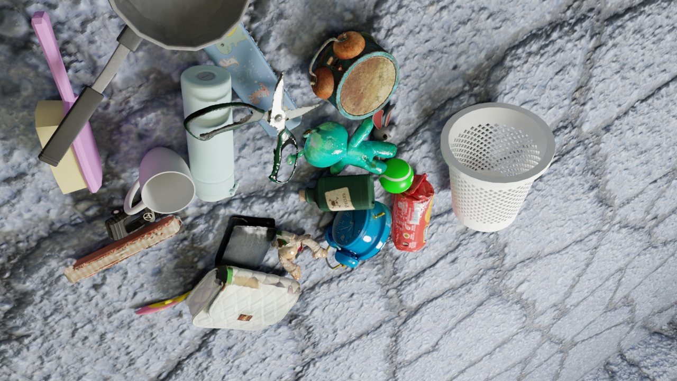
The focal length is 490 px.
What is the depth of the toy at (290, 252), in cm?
90.2
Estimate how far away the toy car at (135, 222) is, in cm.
73.6
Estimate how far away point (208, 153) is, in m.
0.67
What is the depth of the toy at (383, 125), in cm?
85.7
